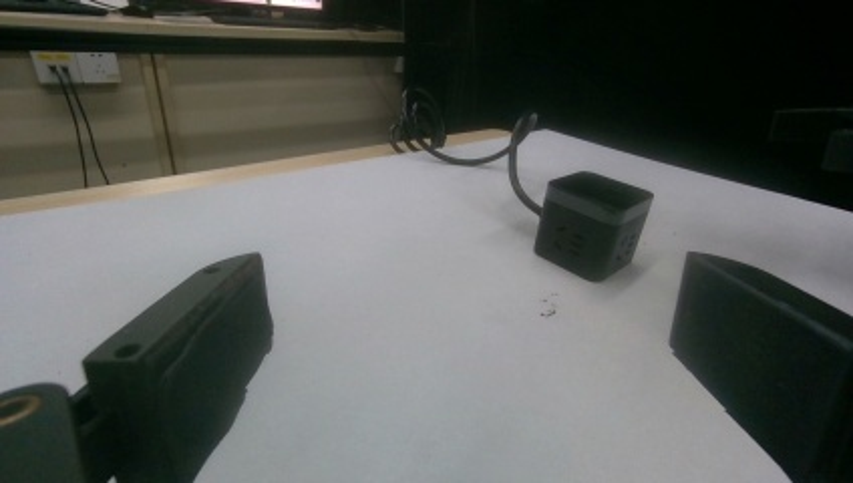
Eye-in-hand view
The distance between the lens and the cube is 293 mm.
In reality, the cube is 71 mm wide.
